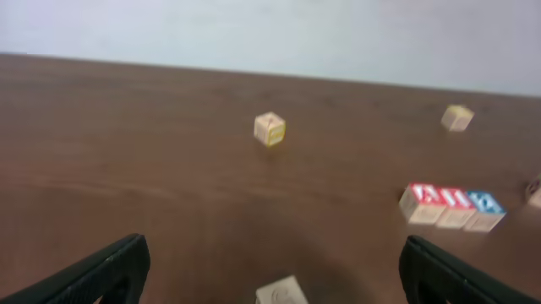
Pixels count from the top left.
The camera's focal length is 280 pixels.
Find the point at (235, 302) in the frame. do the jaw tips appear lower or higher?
higher

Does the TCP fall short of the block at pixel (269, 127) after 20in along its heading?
no

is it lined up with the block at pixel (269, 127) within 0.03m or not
no

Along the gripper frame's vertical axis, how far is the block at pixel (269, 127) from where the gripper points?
2.2in down

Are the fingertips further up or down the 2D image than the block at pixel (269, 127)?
down

